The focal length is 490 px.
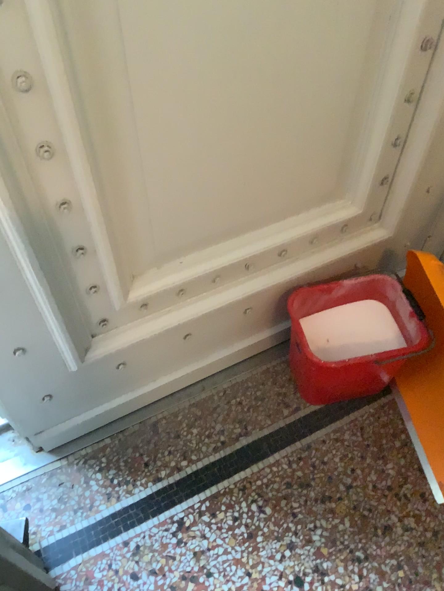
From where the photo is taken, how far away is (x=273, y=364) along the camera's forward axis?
1406 mm

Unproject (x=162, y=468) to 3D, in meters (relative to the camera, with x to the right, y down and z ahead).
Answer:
(-0.15, 0.45, 1.22)

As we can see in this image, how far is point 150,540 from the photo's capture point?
1.12 m

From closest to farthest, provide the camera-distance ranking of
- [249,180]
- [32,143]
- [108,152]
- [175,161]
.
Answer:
[32,143] → [108,152] → [175,161] → [249,180]

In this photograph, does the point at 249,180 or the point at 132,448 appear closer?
the point at 249,180

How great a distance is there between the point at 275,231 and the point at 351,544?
0.73 meters

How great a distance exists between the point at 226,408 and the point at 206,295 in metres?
0.37

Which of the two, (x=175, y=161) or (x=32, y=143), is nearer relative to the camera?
(x=32, y=143)

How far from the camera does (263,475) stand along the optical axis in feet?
3.96

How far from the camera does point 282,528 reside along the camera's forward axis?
1132 mm

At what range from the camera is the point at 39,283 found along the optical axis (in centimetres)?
84

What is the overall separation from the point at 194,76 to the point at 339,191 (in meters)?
0.51

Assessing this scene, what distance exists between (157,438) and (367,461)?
53 cm

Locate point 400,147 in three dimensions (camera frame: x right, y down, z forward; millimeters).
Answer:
(400, -317, 1099)

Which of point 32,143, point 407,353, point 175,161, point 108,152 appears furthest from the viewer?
point 407,353

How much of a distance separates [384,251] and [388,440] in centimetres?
53

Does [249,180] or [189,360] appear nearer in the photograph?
[249,180]

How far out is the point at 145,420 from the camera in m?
1.31

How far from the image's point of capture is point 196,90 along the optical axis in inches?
30.0

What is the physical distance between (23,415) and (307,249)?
779mm

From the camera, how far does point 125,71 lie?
27.2 inches

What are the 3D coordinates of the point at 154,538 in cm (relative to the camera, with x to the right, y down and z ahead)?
(-15, 57, 112)

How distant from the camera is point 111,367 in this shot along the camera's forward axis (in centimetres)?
115
